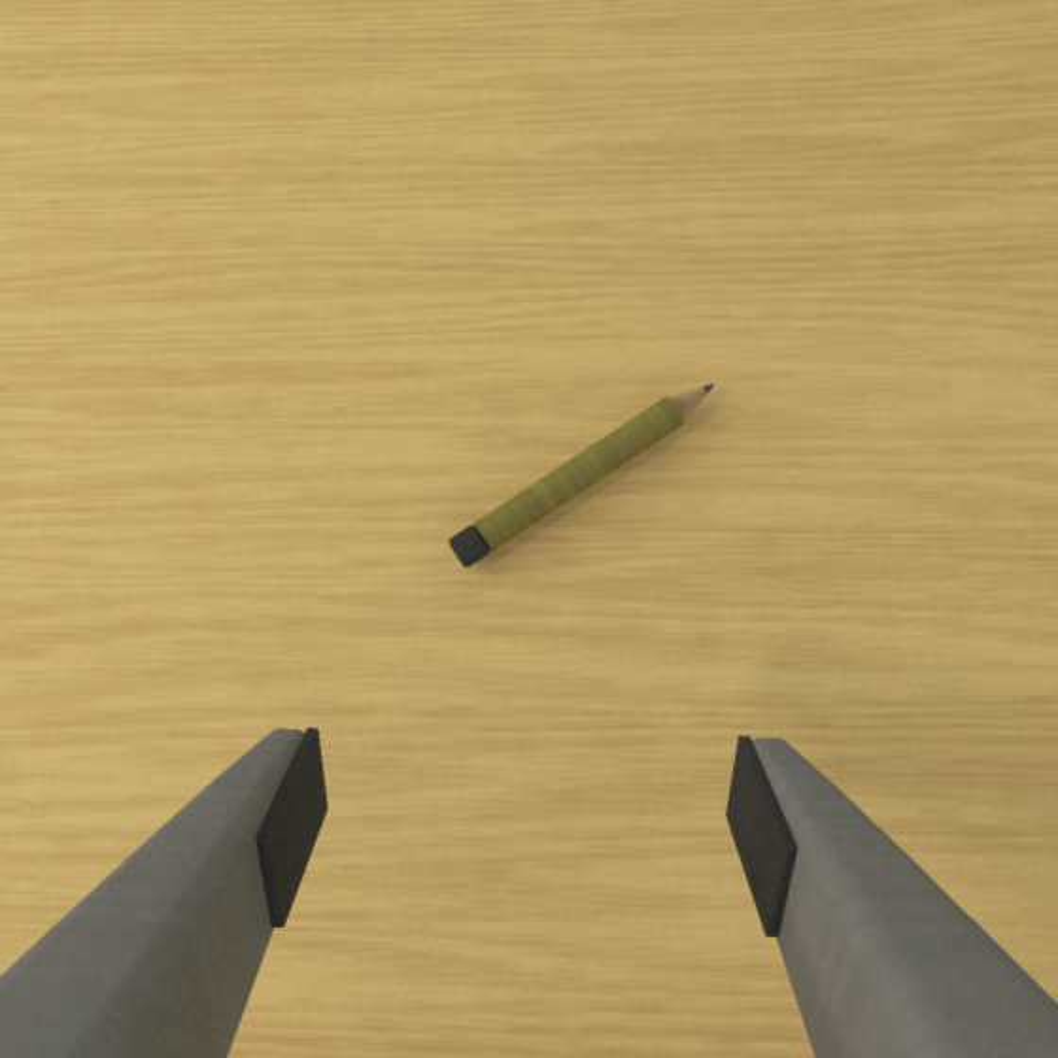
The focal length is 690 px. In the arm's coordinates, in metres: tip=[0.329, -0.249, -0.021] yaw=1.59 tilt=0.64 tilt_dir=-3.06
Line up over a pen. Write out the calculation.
Pen: at (575, 477)
Spot straight below the gripper: (540, 746)
Offset right in the picture ≈ 0.008 m
Offset up in the picture ≈ 0.073 m
Picture right, in the arm's axes = (cos(yaw), sin(yaw)) = (cos(1.59), sin(1.59)) = (-0.019, 1.000)
Picture up, in the arm's axes = (-sin(yaw), cos(yaw)) = (-1.000, -0.019)
Move = offset right × picture right + offset up × picture up = 0.008 × (-0.019, 1.000) + 0.073 × (-1.000, -0.019) = (-0.073, 0.007) m
Goal = tip + move = (0.329, -0.249) + (-0.073, 0.007) = (0.256, -0.242) m
Length of the move = √((-0.073)² + 0.007²) = 0.073 m
Already lined up (within 0.02 m)? 0.073 ≥ 0.02, so no
